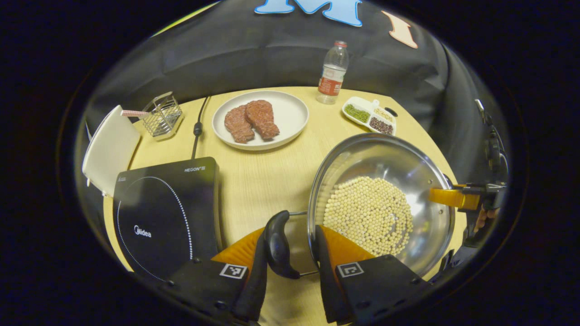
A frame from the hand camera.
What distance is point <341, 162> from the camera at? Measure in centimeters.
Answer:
Roughly 18.7 cm.
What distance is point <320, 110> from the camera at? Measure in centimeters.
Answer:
Roughly 35.0 cm.
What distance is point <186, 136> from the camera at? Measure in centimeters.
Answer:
Roughly 28.3 cm.
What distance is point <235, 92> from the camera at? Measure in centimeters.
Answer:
Roughly 39.5 cm.
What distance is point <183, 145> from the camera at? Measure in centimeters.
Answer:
Roughly 26.7 cm.
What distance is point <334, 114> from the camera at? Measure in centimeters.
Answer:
Roughly 34.5 cm.
